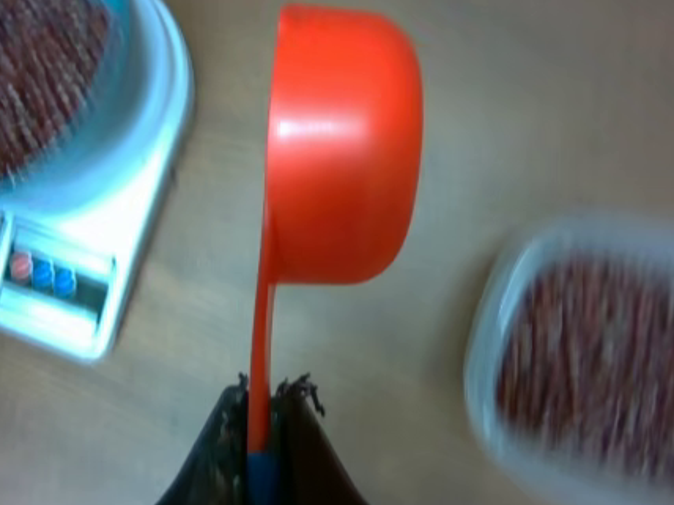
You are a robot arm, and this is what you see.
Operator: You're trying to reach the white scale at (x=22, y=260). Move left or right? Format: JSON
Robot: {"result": "left"}
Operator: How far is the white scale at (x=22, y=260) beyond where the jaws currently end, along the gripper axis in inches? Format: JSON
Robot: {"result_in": 7.5}
